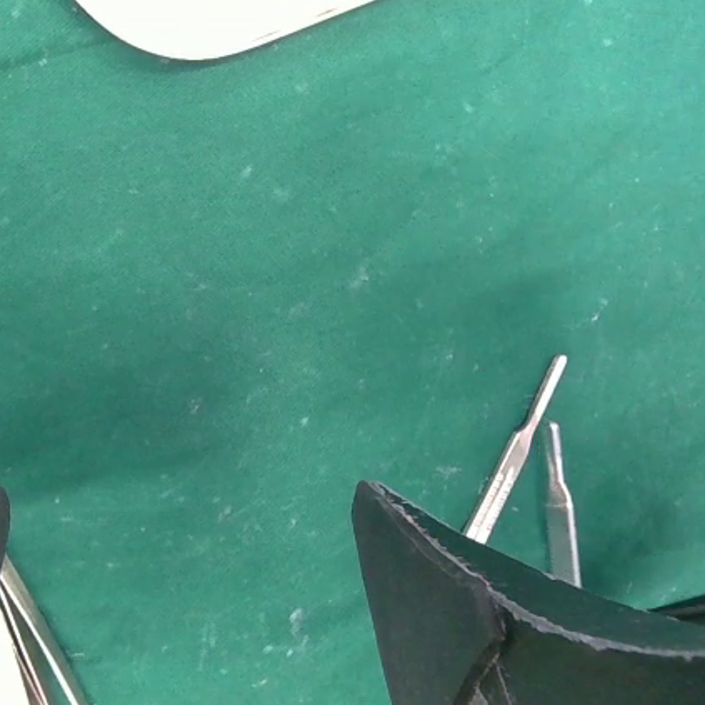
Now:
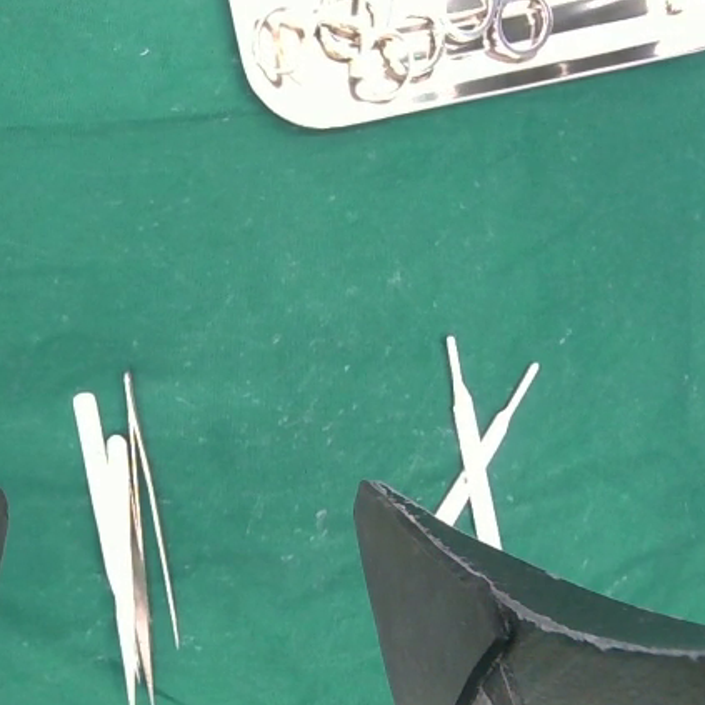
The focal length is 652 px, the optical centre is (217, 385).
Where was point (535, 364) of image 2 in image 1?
[561, 356]
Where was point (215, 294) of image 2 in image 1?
[87, 360]
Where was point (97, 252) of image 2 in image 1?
out of view
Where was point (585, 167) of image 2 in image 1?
[625, 52]
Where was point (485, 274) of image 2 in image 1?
[489, 245]
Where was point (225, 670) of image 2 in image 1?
out of view
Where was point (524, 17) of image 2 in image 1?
out of view
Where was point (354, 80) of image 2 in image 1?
out of view
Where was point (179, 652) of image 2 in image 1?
out of view
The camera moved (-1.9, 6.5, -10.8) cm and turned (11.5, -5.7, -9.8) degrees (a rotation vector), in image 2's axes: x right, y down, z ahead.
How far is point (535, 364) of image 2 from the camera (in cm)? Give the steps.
Match in image 1: (561, 356)
Lens distortion: small
Corrected for the turn = (561, 356) rotated by (-11.5, 5.7, 9.8) degrees = (645, 560)
Shift in y = 560 - 364 = 196 px
Pixels from centre = 560 - 385 = 175 px
Depth = (focal length × move down - pixels from centre × move ahead) / shift = (652 × 6.5 - 175 × (-10.8)) / 196 = (4238 - (-1890)) / 196 = 6128 / 196 = 31.3 cm
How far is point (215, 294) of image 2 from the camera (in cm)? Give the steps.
Match in image 1: (87, 360)
Lens distortion: small
Corrected for the turn = (87, 360) rotated by (-11.5, 5.7, 9.8) degrees = (147, 474)
Shift in y = 474 - 294 = 180 px
Pixels from centre = 474 - 385 = 89 px
Depth = (focal length × move down - pixels from centre × move ahead) / shift = (652 × 6.5 - 89 × (-10.8)) / 180 = (4238 - (-961.2)) / 180 = 5199.2 / 180 = 28.9 cm
